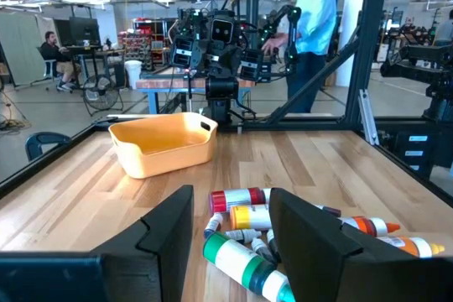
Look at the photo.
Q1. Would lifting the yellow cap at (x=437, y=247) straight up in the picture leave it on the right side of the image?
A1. yes

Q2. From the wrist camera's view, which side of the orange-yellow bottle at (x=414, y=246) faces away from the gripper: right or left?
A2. right

